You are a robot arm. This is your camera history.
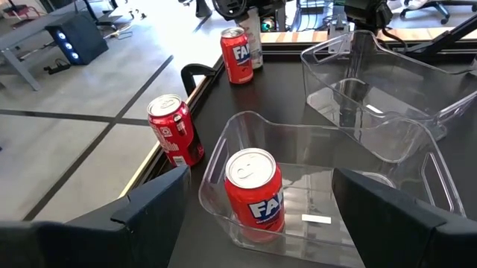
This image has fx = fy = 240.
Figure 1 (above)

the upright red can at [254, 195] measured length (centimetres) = 9.0
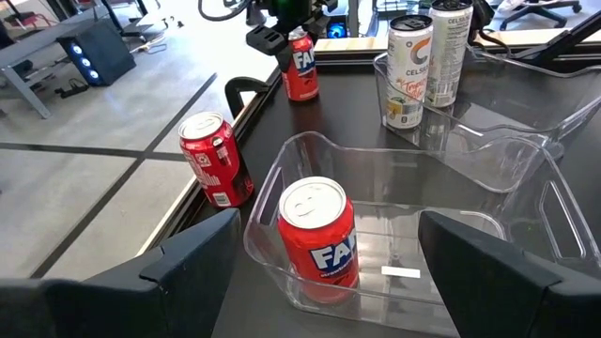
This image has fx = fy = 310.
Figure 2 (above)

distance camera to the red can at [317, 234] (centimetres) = 22.7
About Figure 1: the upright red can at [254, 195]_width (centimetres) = 5.9
